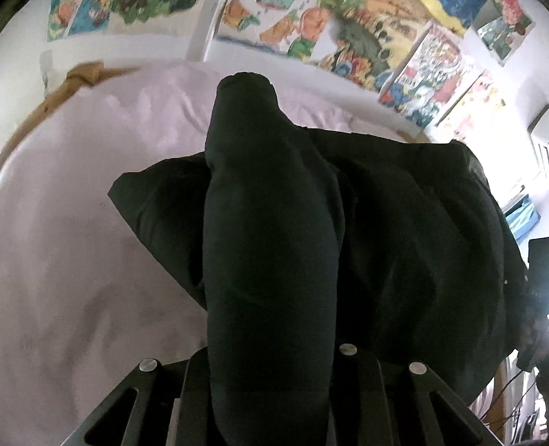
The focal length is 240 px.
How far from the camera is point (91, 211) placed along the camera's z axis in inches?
7.76

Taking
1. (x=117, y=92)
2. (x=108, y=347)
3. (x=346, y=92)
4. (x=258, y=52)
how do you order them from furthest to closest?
(x=346, y=92) > (x=258, y=52) > (x=117, y=92) > (x=108, y=347)

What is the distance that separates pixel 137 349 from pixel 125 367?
0.02 metres

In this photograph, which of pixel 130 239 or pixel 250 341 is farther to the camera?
pixel 130 239

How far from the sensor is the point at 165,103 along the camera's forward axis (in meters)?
0.32

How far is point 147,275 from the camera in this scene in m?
0.20

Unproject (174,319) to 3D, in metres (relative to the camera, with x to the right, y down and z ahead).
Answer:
(-0.094, 0.087, 0.189)

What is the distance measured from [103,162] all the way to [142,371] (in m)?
0.27

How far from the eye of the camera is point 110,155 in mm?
239

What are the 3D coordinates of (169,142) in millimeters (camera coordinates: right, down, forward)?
(-151, -118, 300)

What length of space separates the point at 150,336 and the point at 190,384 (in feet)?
0.49

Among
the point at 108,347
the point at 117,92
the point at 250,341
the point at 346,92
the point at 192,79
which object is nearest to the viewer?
the point at 250,341

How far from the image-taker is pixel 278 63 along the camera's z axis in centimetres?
51.7

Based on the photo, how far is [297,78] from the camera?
55.9 centimetres

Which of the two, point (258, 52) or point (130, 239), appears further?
point (258, 52)

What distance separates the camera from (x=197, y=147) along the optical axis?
0.32 metres

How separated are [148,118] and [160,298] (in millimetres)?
266

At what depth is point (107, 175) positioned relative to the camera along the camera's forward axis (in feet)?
0.75

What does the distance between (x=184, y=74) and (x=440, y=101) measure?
810 mm

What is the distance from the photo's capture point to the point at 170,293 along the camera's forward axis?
0.20m

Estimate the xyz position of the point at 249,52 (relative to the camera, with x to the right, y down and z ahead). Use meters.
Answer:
(-0.066, -0.435, 0.478)

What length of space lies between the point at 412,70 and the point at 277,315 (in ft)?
2.62
